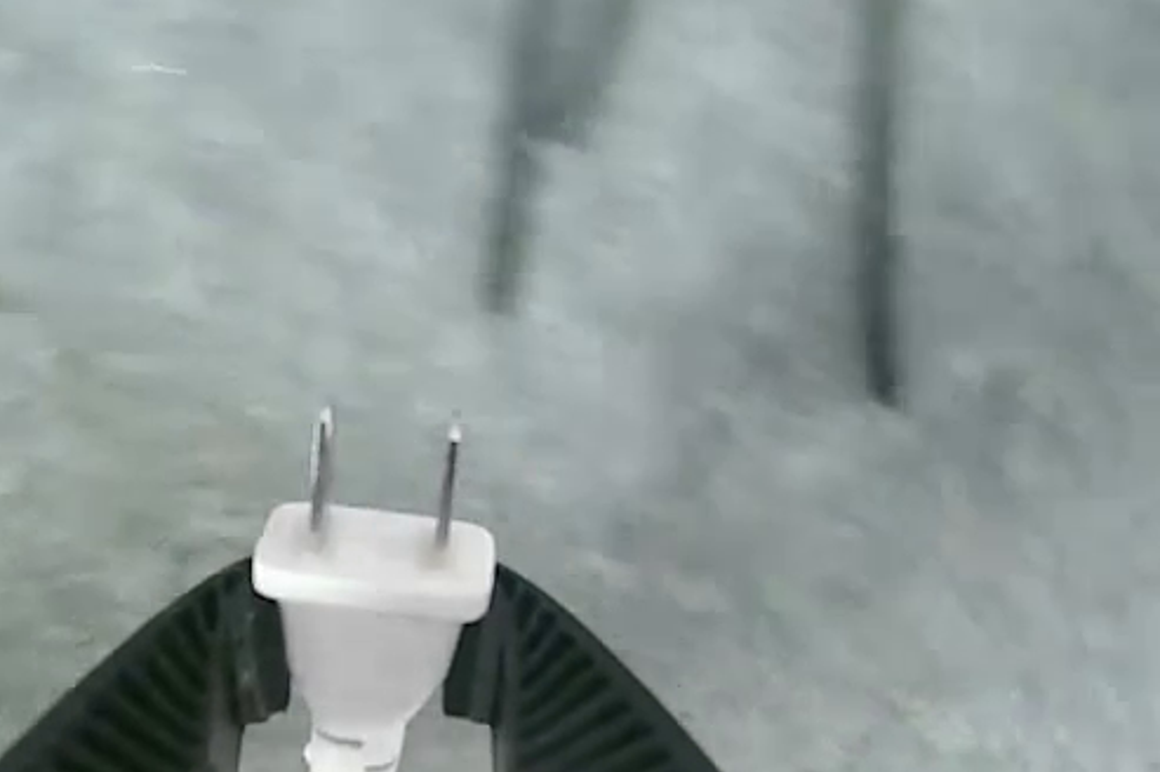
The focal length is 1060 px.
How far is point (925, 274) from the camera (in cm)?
21.1
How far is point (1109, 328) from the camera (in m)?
0.217
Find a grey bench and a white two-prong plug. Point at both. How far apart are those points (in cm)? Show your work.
Grey bench: pixel (789, 450), depth ~ 22.5 cm
White two-prong plug: pixel (370, 648), depth ~ 11.7 cm
Difference across the image ~ 8.5 cm
Depth difference = 22.5 - 11.7 = 10.8 cm
Distance = sqrt(difference across the image**2 + depth difference**2) = sqrt(8.5**2 + 10.8**2) = 13.7 cm
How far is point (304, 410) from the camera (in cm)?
21.8
